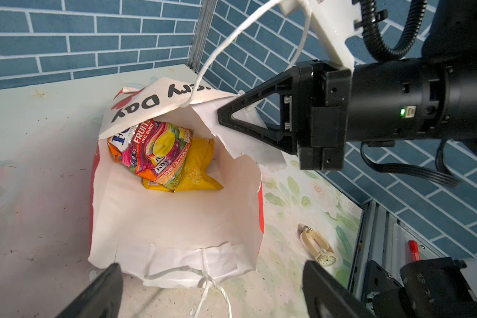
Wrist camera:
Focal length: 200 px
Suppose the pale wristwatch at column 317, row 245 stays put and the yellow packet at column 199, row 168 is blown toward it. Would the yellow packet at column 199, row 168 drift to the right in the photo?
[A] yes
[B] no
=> [A]
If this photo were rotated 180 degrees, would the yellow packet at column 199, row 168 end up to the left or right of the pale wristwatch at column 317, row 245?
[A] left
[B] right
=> [B]
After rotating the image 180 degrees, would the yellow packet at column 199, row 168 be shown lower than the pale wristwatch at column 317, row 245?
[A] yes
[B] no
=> [A]
